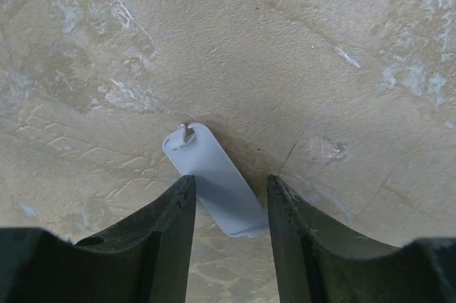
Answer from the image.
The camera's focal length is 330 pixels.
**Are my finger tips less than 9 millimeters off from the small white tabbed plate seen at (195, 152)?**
No

